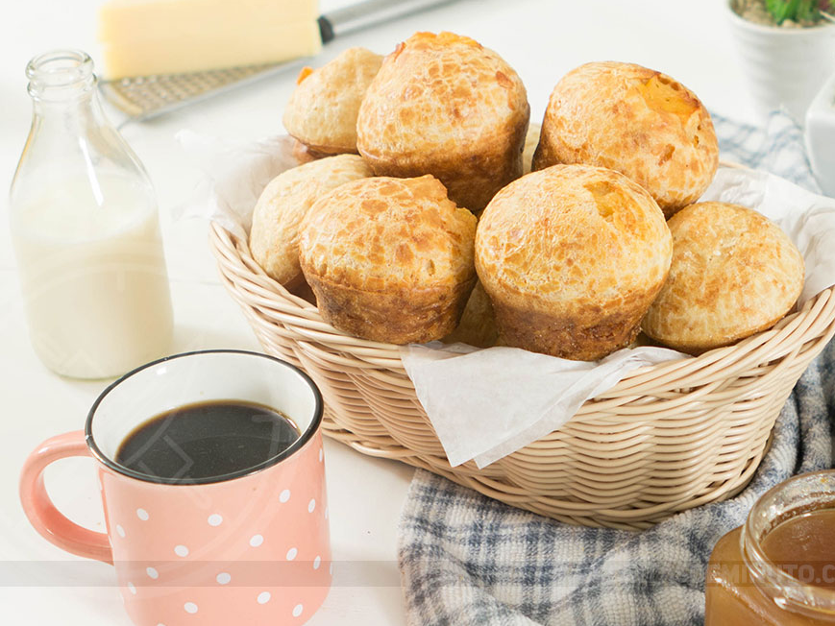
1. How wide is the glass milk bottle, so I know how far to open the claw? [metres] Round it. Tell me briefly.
0.06 m, roughly.
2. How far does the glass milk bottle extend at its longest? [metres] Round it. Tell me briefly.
Looks like 0.15 m.
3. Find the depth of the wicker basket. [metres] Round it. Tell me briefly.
0.63 m, roughly.
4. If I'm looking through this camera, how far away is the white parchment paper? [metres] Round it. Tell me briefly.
Roughly 0.62 m from the viewpoint.
